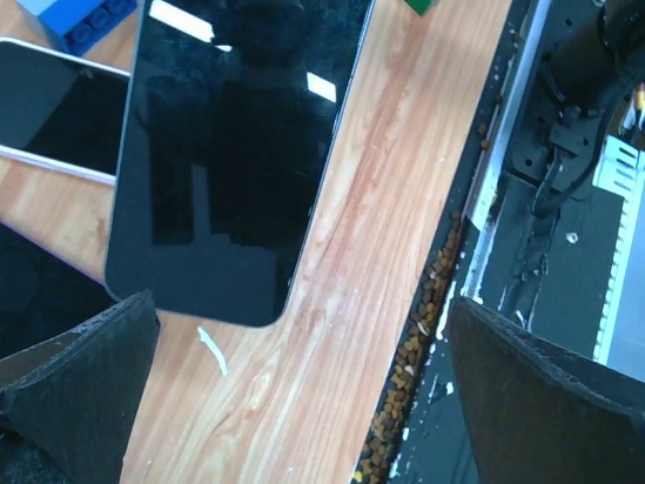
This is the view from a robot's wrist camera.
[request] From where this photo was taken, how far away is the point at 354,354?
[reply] 33.2 cm
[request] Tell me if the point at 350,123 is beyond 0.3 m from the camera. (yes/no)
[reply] yes
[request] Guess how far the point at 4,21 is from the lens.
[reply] 32.8 cm
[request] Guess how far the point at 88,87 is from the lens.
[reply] 32.0 cm
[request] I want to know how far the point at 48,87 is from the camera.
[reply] 31.4 cm
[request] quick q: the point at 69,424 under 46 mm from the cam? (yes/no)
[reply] no
